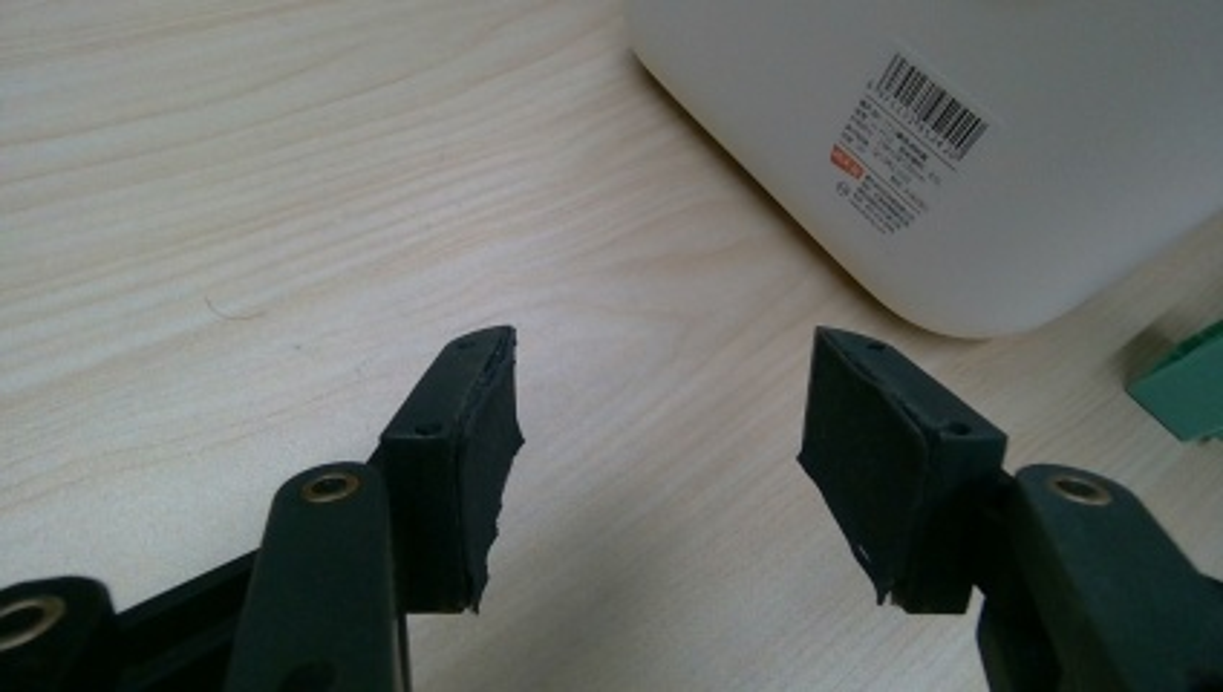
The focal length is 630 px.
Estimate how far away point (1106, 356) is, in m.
0.180
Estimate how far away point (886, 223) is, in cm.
14.8
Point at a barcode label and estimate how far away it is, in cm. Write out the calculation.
Location: (907, 87)
Endpoints: (886, 71), (972, 143)
Size in pixels = sqrt((972 - 886)^2 + (143 - 71)^2) = 112 px
Actual size: about 2.3 cm
Distance from the camera = focal length * actual size / size in pixels = 630 * 2.3 / 112 = 12.9 cm
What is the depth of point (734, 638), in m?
0.126
